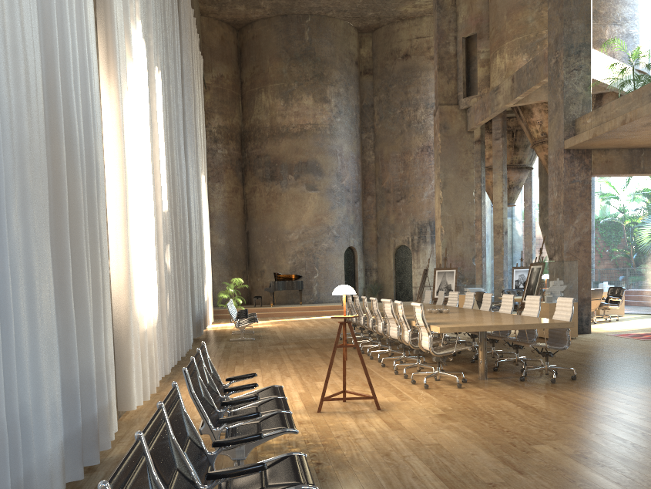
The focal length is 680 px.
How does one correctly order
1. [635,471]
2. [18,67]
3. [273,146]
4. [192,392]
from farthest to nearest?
[273,146]
[635,471]
[192,392]
[18,67]

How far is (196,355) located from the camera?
496cm

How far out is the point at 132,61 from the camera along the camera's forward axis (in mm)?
7562

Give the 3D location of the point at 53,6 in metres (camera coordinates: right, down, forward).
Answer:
(-1.69, -1.46, 4.42)

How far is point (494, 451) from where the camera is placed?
5021 mm

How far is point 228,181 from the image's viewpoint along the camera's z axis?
91.1ft

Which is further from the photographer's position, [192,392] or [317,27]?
[317,27]

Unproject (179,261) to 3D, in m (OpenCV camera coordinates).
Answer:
(-2.47, 0.30, 11.53)

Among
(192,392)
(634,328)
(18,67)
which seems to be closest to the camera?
(18,67)

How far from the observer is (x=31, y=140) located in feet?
12.8

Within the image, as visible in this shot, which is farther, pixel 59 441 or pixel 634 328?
pixel 634 328

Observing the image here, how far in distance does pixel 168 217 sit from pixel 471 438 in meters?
6.46

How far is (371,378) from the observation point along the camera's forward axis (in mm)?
8935

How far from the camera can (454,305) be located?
508 inches

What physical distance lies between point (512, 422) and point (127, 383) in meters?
3.76

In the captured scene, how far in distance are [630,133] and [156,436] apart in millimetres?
12456

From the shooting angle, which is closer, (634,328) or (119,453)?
(119,453)

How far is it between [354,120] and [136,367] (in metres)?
22.9

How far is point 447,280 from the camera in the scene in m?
19.5

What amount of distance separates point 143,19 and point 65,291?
18.5ft

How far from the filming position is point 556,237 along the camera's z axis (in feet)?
48.1

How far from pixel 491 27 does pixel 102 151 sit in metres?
16.2

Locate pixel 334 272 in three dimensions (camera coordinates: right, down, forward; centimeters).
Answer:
(37, 115, 2746)
